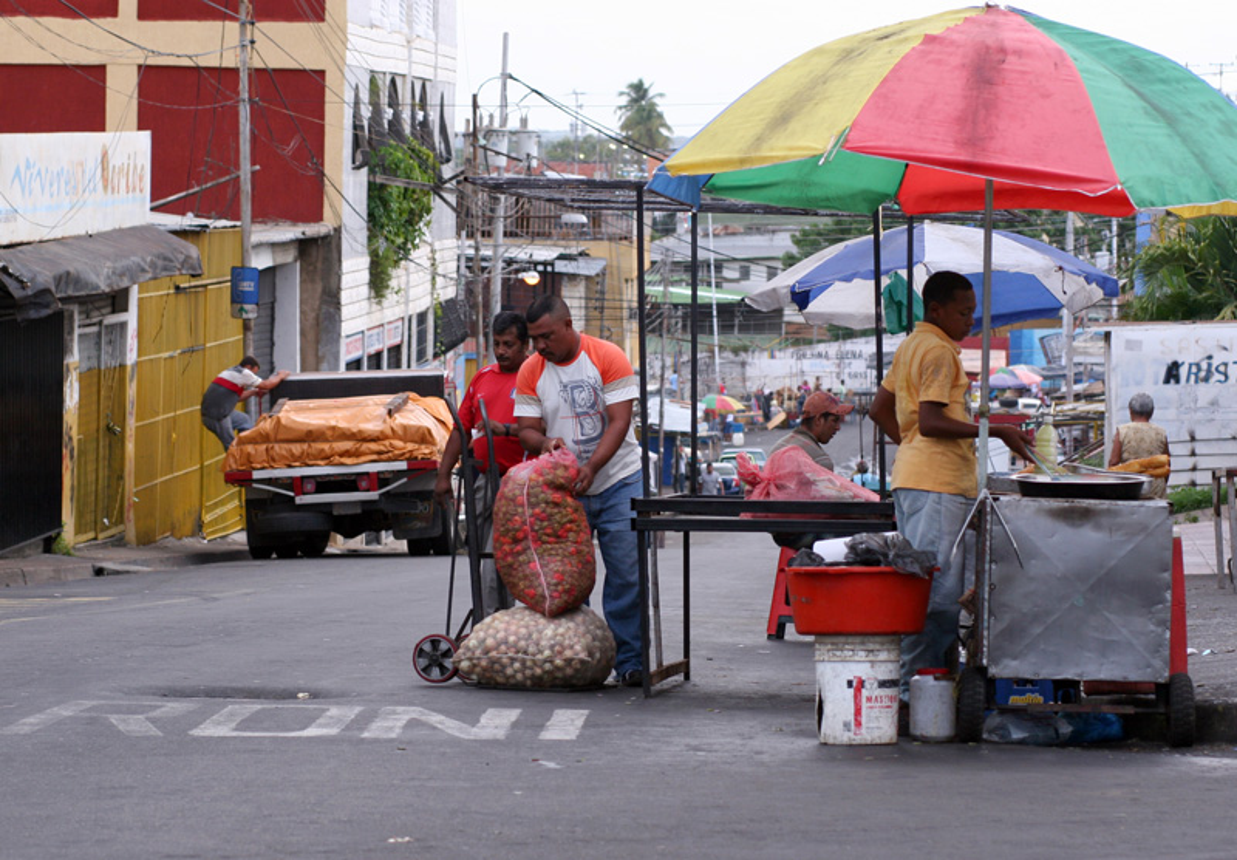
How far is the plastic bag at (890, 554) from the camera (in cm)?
1184.2
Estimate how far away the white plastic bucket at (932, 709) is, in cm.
1218.8
